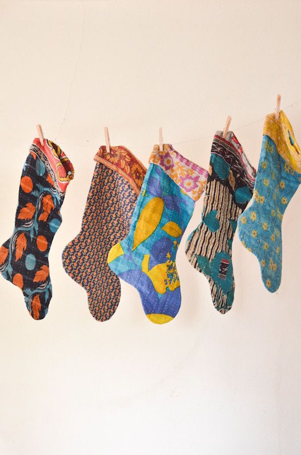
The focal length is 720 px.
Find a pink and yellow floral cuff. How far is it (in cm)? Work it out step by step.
Pixel: (180, 170)
Edge pixels: (153, 147), (203, 189)
Size in the image = √((203 − 153)² + (189 − 147)²) = 65 px
Physical size ≈ 16.6 cm
Depth = focal length × physical size ÷ size in the image = 720 × 16.6 ÷ 65 = 183.9 cm
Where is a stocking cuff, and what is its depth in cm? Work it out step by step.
Pixel: (283, 139)
Edge pixels: (270, 114), (300, 172)
Size in the image = √((300 − 270)² + (172 − 114)²) = 65 px
Physical size ≈ 15.8 cm
Depth = focal length × physical size ÷ size in the image = 720 × 15.8 ÷ 65 = 175.0 cm
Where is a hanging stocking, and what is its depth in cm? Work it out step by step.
Pixel: (272, 198)
Edge pixels: (266, 287), (281, 110)
Size in the image = √((281 − 266)² + (287 − 110)²) = 178 px
Physical size ≈ 41.8 cm
Depth = focal length × physical size ÷ size in the image = 720 × 41.8 ÷ 178 = 169.1 cm
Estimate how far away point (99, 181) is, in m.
1.876
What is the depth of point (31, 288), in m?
1.819
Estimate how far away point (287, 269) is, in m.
1.933
